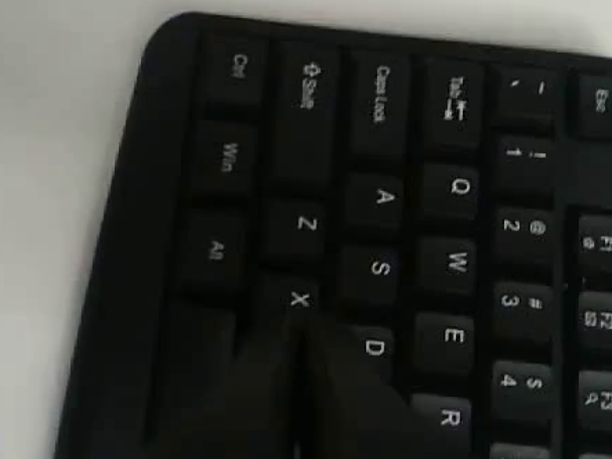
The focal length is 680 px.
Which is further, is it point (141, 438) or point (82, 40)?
point (82, 40)

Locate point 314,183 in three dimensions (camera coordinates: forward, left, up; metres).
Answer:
(0.168, -0.002, 0.012)

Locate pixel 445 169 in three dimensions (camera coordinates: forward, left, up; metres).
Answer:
(0.171, -0.035, 0.015)

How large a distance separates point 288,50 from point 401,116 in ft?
0.11

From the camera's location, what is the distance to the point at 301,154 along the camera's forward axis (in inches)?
6.66

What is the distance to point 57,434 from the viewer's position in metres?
0.17

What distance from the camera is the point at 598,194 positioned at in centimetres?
17.5

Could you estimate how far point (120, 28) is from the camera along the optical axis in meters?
0.19

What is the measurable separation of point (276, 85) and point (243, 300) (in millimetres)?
55

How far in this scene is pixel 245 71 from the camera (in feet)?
0.56

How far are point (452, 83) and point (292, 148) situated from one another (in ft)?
0.15

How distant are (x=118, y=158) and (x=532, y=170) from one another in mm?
105

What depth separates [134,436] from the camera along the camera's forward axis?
15.8 centimetres

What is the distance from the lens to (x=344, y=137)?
0.563ft

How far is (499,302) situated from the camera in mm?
166

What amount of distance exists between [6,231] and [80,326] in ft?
0.11

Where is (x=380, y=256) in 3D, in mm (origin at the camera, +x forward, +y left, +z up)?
(166, -18, -7)

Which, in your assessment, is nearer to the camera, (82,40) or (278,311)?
(278,311)

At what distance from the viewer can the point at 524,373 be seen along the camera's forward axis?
16.3 centimetres

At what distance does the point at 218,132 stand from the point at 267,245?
3.1 cm
